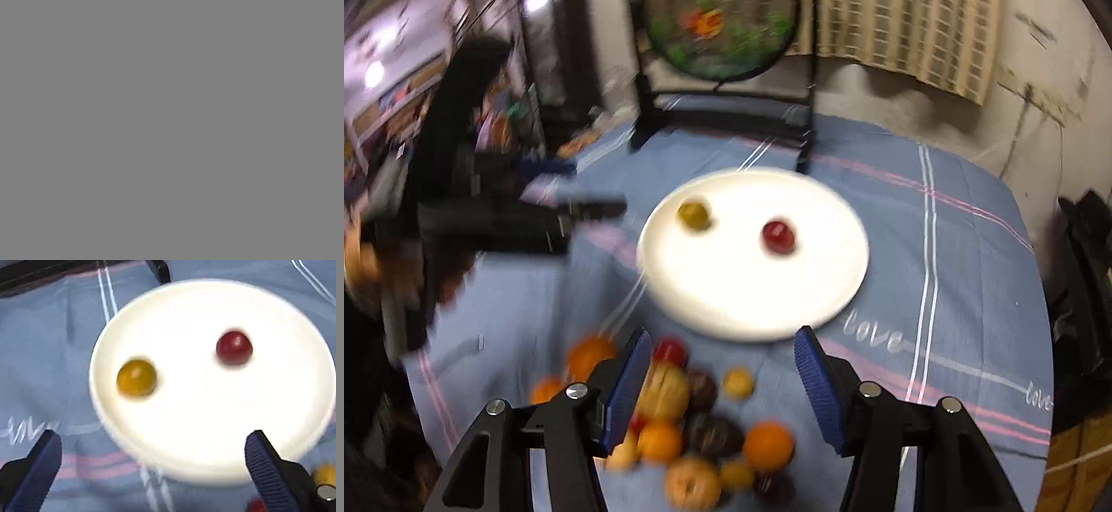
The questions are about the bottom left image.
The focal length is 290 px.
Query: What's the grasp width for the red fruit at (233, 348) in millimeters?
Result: approximately 39 millimeters
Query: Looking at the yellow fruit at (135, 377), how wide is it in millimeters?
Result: approximately 40 millimeters
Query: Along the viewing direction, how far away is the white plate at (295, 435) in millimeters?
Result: approximately 245 millimeters
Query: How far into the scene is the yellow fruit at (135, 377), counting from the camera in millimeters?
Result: approximately 279 millimeters
